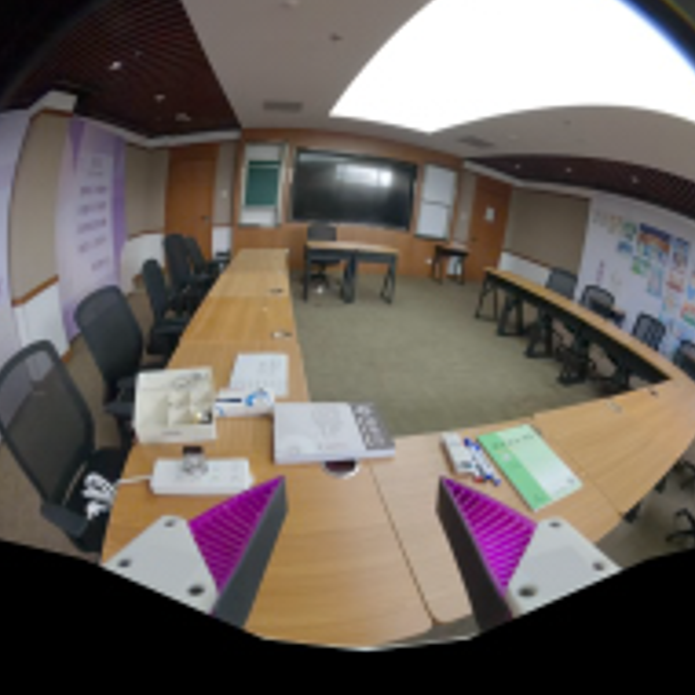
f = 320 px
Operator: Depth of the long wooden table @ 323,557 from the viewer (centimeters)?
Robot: 47.5 cm
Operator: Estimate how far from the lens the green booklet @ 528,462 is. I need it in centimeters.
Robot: 71.0 cm
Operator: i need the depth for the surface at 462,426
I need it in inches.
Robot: 81.3 in
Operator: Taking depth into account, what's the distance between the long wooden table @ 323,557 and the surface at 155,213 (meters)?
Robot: 5.880 m
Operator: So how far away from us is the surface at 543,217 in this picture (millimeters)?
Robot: 5277 mm
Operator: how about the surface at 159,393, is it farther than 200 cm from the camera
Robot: No
